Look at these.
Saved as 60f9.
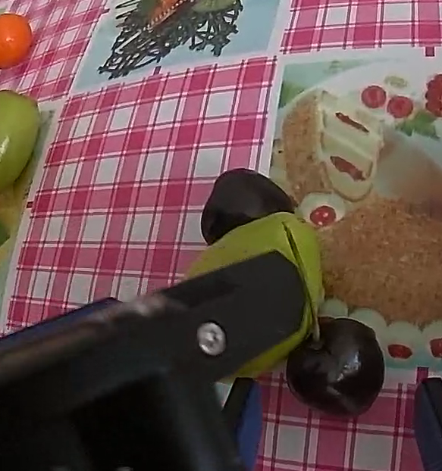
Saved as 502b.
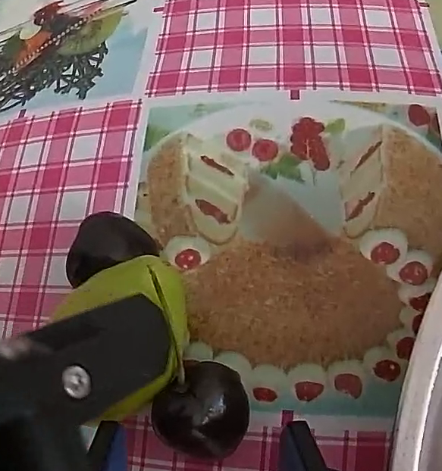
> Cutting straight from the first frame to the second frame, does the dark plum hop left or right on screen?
Left.
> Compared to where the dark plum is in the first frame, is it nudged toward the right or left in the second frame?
Left.
